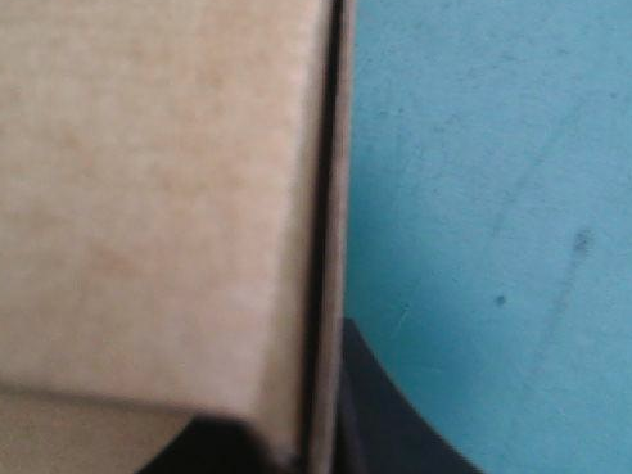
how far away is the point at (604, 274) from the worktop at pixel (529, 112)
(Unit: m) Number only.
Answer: 0.07
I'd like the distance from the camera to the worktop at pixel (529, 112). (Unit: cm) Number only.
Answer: 26
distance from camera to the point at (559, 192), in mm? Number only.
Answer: 252
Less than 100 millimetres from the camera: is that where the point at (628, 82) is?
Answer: no
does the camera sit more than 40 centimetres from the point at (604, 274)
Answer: no
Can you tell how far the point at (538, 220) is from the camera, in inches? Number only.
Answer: 10
